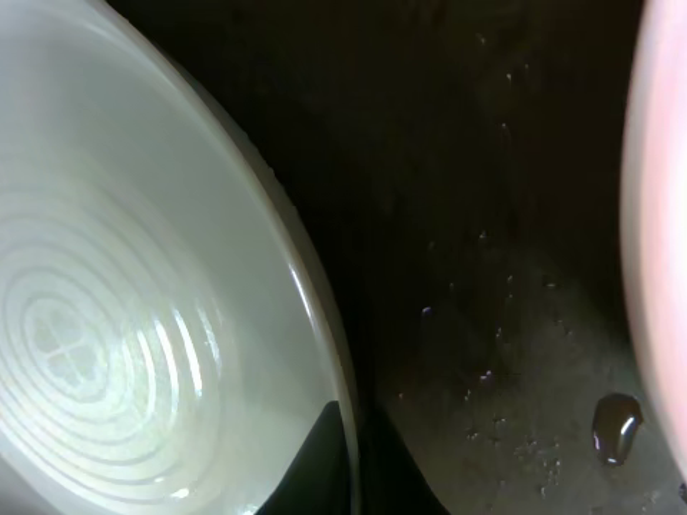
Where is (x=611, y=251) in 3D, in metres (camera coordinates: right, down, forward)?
(0.045, -0.001, 0.076)

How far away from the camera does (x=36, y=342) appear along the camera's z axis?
13.6cm

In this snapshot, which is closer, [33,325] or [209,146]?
[209,146]

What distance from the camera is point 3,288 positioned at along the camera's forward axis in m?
0.13

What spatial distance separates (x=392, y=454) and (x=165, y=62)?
0.09 m

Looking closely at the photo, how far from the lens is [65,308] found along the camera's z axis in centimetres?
12.6

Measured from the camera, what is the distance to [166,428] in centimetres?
12.6

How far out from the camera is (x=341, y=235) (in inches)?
3.63

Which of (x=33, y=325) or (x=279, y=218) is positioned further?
(x=33, y=325)

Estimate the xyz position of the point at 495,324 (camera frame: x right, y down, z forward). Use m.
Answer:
(0.029, 0.013, 0.087)

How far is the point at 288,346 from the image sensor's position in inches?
4.00

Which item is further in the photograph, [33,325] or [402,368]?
[33,325]

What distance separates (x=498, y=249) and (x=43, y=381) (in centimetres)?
13.7

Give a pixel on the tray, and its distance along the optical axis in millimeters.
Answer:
(501, 258), 83 millimeters

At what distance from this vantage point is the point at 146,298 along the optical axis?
0.11 metres

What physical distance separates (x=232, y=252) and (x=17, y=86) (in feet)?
0.20

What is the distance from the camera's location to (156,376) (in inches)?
4.77
